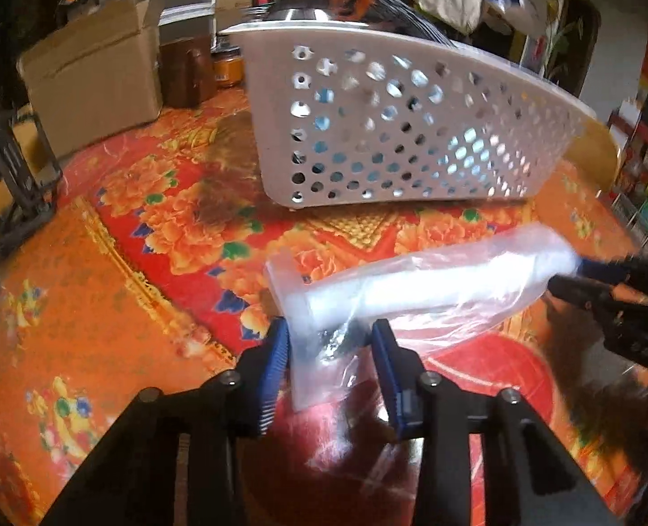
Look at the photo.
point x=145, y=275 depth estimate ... 6.0 inches
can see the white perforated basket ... Yes
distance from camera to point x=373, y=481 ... 3.7 inches
